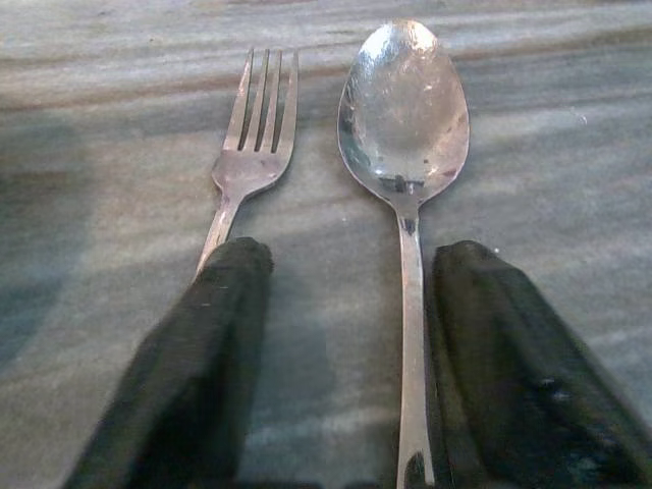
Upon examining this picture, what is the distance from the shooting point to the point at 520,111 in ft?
0.475

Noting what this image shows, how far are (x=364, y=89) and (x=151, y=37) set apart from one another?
11.2 centimetres

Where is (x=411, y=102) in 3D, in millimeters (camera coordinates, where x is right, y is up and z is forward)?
(27, 44, 132)

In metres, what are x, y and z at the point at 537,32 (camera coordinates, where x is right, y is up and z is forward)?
(0.093, 0.091, 0.180)

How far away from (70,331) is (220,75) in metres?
0.111

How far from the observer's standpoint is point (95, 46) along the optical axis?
180 millimetres

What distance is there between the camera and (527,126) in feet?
0.459

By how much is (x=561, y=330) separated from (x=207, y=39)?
0.179 m

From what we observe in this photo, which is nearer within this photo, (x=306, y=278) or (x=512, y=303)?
(x=512, y=303)

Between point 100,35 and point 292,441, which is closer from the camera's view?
point 292,441

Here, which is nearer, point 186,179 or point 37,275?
point 37,275

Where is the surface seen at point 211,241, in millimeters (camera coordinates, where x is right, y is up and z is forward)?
(-31, -1, 109)

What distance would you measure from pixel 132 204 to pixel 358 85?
0.080 metres

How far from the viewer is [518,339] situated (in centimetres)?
6.5

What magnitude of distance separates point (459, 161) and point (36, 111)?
6.01 inches

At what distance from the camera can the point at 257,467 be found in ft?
0.261

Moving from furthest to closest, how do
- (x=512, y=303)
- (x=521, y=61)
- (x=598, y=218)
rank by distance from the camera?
(x=521, y=61) > (x=598, y=218) > (x=512, y=303)

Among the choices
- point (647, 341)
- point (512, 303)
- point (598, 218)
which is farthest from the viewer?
point (598, 218)

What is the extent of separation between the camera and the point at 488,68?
162 mm

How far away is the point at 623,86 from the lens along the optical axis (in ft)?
0.506

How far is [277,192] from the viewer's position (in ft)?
0.403

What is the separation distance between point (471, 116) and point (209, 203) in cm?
9.3

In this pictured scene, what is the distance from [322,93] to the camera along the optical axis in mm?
153
